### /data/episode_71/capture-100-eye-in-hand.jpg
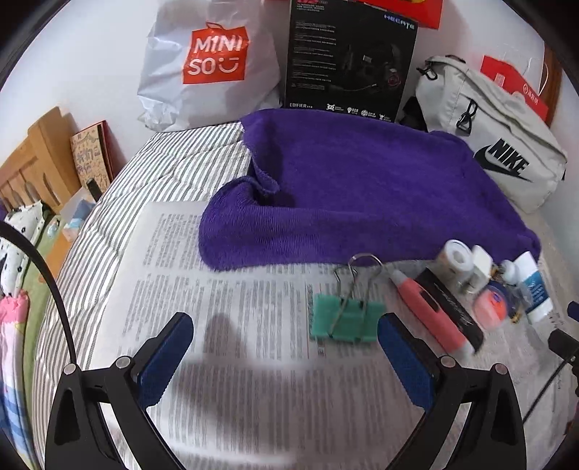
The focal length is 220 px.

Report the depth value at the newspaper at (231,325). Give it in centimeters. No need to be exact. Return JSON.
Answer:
{"estimate_cm": 13}
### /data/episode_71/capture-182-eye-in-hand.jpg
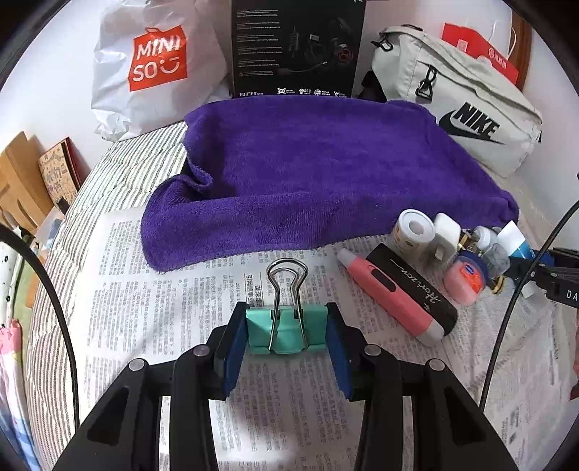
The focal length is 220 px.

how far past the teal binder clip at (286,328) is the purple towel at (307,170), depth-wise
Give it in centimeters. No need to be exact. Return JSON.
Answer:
{"estimate_cm": 9}
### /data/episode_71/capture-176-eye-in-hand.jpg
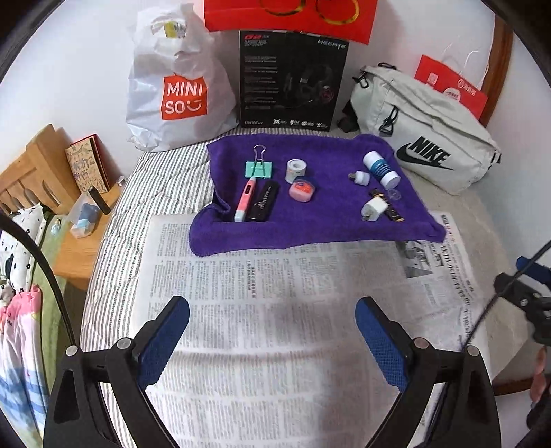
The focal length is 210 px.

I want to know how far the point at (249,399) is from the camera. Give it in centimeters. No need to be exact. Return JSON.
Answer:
{"estimate_cm": 16}
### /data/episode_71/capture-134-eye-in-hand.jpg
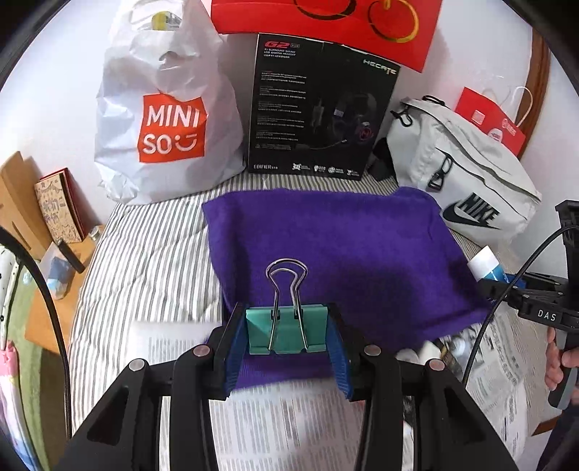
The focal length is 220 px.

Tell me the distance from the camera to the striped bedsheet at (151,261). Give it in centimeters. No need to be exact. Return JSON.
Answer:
{"estimate_cm": 23}
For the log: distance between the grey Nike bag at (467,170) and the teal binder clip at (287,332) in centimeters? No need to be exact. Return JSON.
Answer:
{"estimate_cm": 39}
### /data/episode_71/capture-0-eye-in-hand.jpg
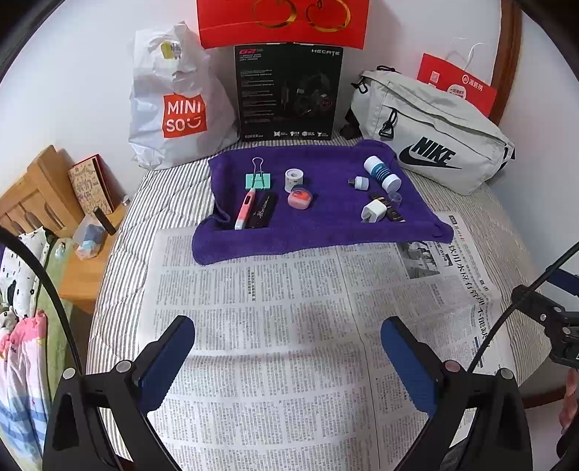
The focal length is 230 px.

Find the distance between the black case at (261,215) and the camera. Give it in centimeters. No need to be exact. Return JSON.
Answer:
{"estimate_cm": 33}
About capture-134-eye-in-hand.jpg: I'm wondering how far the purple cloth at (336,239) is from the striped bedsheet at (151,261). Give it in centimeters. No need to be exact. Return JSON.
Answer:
{"estimate_cm": 23}
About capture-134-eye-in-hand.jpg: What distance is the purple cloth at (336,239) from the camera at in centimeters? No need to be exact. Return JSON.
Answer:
{"estimate_cm": 28}
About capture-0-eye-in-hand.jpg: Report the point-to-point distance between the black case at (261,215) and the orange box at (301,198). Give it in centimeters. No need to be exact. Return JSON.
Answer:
{"estimate_cm": 7}
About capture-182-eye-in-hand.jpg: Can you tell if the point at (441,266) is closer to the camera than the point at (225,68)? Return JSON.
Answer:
{"estimate": true}
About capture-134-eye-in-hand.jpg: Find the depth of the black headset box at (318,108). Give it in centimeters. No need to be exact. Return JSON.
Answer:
{"estimate_cm": 27}
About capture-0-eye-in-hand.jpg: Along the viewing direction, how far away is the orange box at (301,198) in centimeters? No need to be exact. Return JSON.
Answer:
{"estimate_cm": 34}
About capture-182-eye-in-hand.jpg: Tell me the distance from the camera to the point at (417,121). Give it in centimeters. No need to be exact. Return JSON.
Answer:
{"estimate_cm": 26}
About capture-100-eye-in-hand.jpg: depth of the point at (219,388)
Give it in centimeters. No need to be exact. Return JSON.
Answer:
{"estimate_cm": 10}
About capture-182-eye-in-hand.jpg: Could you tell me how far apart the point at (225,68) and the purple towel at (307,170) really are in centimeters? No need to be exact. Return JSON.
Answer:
{"estimate_cm": 26}
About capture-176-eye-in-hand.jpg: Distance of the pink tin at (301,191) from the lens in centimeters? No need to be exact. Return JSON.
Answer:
{"estimate_cm": 31}
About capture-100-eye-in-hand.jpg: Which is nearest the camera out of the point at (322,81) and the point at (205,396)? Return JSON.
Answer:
{"estimate": "point at (205,396)"}
